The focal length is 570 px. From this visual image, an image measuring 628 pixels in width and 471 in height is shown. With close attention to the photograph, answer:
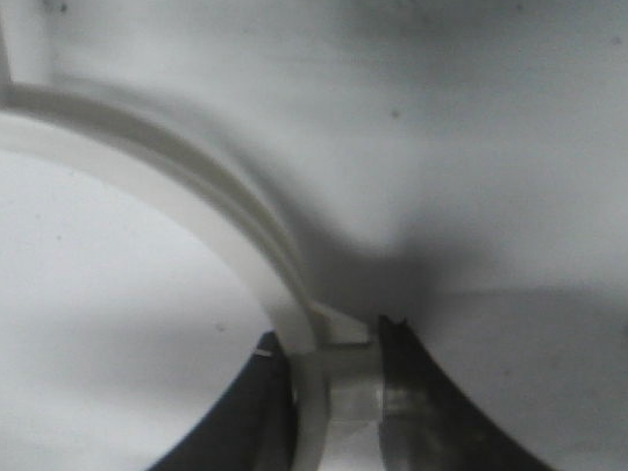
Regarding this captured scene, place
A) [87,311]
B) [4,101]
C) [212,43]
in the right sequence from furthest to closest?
[87,311]
[212,43]
[4,101]

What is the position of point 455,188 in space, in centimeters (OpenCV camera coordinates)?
(2.9, -0.9, 11.6)

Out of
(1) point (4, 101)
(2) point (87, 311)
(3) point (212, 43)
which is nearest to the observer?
(1) point (4, 101)

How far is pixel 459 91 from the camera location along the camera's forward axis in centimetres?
10.9

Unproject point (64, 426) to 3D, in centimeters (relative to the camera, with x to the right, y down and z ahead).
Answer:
(-6.1, 4.6, 14.4)

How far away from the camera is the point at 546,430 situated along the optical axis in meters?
0.132

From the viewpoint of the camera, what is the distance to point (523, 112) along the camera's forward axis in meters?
0.110

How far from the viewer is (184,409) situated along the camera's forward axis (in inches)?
5.47

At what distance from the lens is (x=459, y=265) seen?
0.121 meters

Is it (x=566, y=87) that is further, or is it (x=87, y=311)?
(x=87, y=311)

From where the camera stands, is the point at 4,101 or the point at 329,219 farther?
the point at 329,219

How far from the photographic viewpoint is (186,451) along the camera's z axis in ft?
0.247

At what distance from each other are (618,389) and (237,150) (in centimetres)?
9.8

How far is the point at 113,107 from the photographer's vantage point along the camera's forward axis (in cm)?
11.6

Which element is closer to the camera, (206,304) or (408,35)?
(408,35)

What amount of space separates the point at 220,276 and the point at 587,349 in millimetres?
82

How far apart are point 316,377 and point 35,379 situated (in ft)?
0.248

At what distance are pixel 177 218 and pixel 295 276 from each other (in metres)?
0.026

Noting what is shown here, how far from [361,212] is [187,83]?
0.142 ft

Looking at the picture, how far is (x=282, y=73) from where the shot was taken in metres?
0.111

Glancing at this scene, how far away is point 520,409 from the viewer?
5.16 inches

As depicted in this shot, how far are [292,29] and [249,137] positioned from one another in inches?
0.89

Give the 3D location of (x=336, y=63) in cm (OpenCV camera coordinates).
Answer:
(0.4, -3.3, 11.0)
